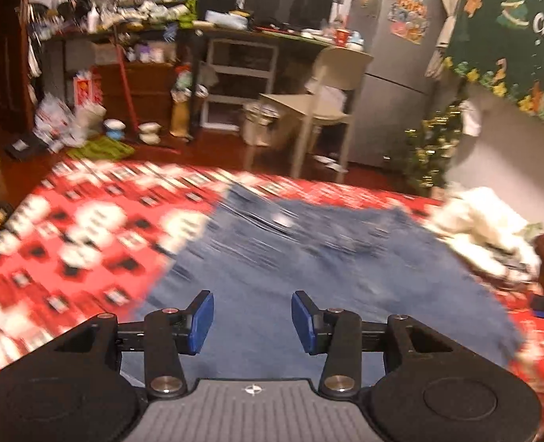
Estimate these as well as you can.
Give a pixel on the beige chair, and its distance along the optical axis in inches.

(341, 69), 45.7 inches

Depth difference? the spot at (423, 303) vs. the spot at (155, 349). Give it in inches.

~9.7 inches

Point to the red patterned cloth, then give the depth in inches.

(69, 238), 11.7 inches

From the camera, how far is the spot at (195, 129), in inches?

~72.1 inches

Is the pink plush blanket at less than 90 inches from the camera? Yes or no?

Not visible

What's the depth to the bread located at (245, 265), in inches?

No bread in this image

